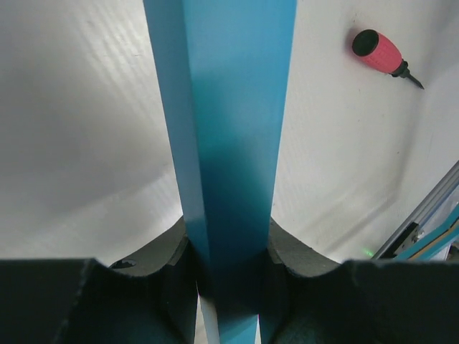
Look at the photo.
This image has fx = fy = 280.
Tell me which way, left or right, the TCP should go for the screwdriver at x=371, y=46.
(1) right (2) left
1
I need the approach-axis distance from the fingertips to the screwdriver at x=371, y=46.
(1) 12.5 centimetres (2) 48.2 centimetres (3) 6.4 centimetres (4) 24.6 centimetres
1
